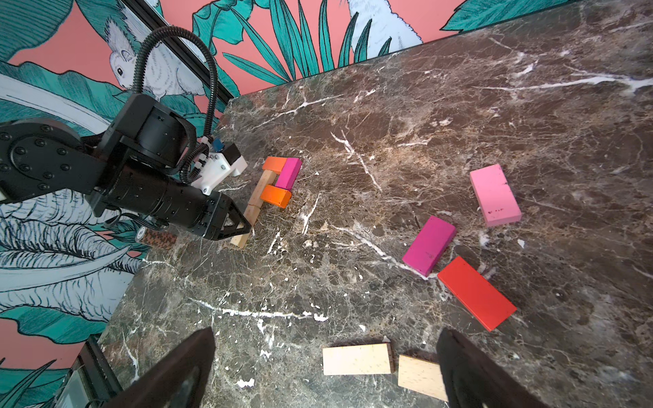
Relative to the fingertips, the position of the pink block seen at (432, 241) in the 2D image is higher.
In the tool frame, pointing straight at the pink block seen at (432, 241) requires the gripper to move down.
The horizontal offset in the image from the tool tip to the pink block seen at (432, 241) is 11.9 centimeters to the right.
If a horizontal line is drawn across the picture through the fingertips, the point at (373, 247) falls above it.
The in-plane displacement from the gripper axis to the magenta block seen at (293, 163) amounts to 5.9 centimeters to the left and 3.1 centimeters down.
